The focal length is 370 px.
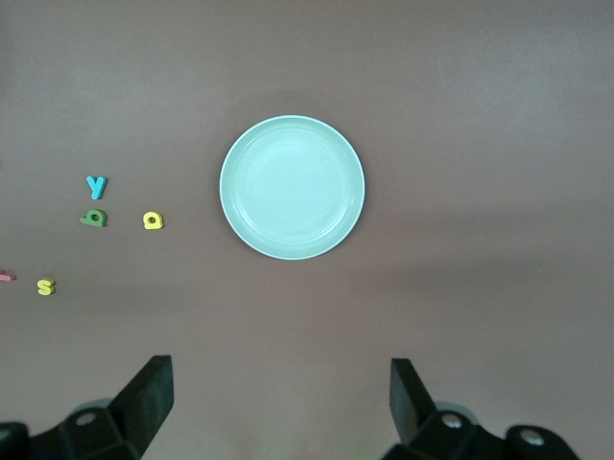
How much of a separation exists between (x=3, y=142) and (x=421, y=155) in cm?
58.6

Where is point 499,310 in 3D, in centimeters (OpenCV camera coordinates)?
(29.8, 12.5, 57.8)

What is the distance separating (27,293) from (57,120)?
27.0cm

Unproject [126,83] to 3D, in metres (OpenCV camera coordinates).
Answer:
(-0.248, -0.200, 0.497)

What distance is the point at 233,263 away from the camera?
0.558 metres

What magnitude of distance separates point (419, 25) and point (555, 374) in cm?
58.2

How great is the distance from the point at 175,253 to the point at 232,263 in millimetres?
87

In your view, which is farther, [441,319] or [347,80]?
[441,319]

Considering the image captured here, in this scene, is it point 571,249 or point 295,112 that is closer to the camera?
point 295,112

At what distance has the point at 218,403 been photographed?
614mm

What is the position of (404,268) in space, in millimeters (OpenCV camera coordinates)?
(143, 56, 561)

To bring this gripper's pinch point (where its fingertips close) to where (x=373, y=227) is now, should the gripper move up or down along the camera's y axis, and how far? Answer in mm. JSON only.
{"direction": "up", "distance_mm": 66}

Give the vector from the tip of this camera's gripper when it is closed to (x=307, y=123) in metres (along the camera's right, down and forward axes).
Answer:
(0.008, -0.204, 0.330)

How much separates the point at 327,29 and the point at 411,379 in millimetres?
477

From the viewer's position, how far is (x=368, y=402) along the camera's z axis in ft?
2.017

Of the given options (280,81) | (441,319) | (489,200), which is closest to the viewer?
(280,81)

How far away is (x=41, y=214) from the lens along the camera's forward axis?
21.15 inches

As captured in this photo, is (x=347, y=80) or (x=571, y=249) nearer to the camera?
(x=347, y=80)

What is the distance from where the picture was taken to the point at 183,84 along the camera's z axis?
1.634ft

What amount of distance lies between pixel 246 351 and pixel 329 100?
1.319 ft

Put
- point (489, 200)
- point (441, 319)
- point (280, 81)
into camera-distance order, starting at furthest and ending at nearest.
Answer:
point (441, 319) > point (489, 200) > point (280, 81)

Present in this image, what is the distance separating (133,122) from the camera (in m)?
0.509

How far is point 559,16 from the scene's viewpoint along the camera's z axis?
0.484m

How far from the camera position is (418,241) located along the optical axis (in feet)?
1.809

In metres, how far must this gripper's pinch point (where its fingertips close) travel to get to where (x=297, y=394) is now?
0.494

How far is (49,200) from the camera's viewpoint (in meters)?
0.533

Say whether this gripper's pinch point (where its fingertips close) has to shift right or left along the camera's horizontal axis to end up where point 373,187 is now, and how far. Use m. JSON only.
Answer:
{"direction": "right", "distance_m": 0.103}
